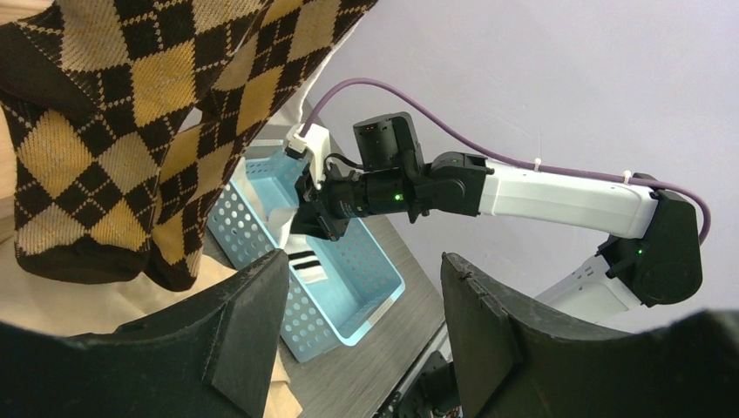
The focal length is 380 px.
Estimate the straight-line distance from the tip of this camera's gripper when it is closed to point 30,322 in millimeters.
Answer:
284

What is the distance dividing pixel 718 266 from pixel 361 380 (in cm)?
66.0

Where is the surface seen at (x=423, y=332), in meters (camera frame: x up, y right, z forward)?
(-0.229, 0.103, 0.715)

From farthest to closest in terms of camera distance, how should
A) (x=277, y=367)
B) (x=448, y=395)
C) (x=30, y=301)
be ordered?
(x=448, y=395) > (x=277, y=367) > (x=30, y=301)

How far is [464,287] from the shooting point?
0.109m

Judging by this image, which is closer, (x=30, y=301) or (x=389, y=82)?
(x=30, y=301)

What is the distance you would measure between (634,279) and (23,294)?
0.573m

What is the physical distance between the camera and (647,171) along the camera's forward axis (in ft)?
2.264

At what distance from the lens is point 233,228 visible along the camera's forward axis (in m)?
0.453

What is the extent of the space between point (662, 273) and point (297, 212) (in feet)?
1.432

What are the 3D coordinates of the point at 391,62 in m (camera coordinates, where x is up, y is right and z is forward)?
(0.350, 0.053, 0.881)

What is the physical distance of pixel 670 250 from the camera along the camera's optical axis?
15.40 inches

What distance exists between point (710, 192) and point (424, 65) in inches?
23.30

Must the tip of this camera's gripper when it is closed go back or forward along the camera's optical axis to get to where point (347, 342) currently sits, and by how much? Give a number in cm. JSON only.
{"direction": "forward", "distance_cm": 26.7}

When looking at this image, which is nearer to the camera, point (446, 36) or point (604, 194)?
point (604, 194)

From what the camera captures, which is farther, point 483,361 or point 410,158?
point 410,158

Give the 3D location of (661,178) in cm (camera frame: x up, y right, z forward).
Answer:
(6.0, 53.6, 68.1)

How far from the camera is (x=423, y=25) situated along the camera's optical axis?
841 mm

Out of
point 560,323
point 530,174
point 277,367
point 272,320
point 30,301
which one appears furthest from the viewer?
point 530,174

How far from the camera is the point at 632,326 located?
2.404 ft

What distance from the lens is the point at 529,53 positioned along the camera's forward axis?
0.754 metres

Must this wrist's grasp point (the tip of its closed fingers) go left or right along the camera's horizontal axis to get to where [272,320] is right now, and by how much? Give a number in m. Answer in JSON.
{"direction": "left", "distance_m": 0.029}

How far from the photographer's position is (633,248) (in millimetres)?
414

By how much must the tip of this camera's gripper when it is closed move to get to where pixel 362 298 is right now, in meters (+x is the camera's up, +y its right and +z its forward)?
(-0.124, -0.007, 0.469)

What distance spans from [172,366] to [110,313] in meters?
0.286

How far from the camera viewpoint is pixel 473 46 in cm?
80.0
